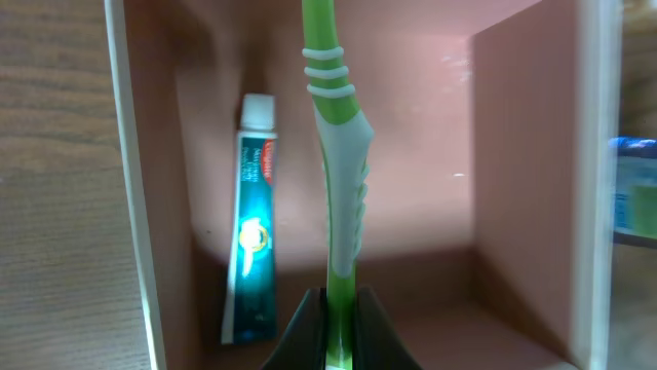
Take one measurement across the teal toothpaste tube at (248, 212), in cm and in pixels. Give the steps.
True size ≈ 14.3 cm
Opposite edges: (248, 342), (249, 95)
Size in the image = √((249 - 248)² + (342 - 95)²) = 247 px
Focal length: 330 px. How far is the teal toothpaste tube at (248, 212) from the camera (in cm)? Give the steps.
Distance from the camera = focal length × true size / size in the image = 330 × 14.3 / 247 = 19.1 cm
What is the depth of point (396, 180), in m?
0.220
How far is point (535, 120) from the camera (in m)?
0.170
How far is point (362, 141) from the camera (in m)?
0.075
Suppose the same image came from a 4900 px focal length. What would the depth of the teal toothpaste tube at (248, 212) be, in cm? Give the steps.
Distance from the camera = focal length × true size / size in the image = 4900 × 14.3 / 247 = 283.7 cm
